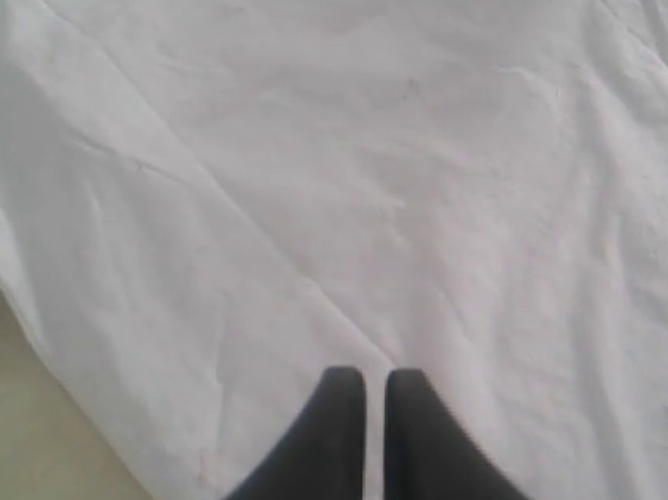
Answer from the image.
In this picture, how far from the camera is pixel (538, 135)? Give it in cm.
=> The camera is 40.8 cm from pixel (538, 135).
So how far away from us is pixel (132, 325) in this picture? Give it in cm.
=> 33.2 cm or so.
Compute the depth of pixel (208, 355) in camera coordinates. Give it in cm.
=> 33.6 cm from the camera.
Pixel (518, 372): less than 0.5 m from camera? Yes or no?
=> Yes.
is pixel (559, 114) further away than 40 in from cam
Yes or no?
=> No.
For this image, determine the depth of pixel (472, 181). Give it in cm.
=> It's about 39.0 cm away.
